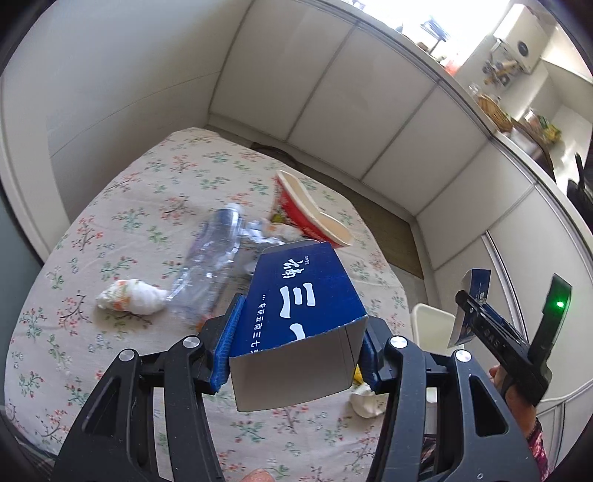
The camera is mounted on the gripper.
nearer the camera? the spot at pixel (143,199) or the spot at pixel (387,60)
A: the spot at pixel (387,60)
B: the spot at pixel (143,199)
Answer: B: the spot at pixel (143,199)
Report the depth value at the spot at pixel (453,98).
A: 19.8 cm
B: 29.4 cm
C: 43.6 cm
D: 64.7 cm
Answer: D: 64.7 cm
Could you estimate how far the spot at pixel (367,218) is from the camera?
A: 153.7 cm
B: 104.5 cm
Answer: B: 104.5 cm
